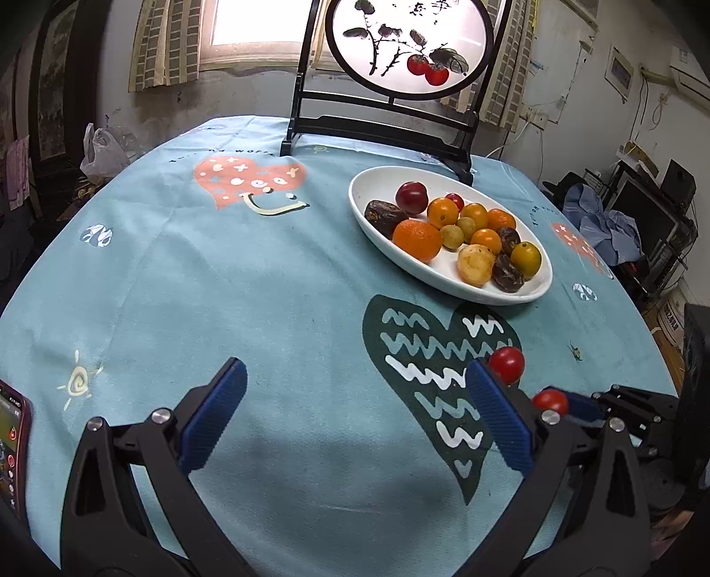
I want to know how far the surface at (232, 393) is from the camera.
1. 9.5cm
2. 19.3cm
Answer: 1.
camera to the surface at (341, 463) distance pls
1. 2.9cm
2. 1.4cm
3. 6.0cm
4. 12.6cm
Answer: 4.
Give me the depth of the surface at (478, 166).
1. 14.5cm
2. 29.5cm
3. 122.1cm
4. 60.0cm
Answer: 4.
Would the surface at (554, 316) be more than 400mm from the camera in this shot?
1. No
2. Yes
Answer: 1.
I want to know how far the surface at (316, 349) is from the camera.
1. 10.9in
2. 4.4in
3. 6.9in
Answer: 3.
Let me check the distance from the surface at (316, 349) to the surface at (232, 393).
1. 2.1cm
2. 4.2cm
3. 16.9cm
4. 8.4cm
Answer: 4.
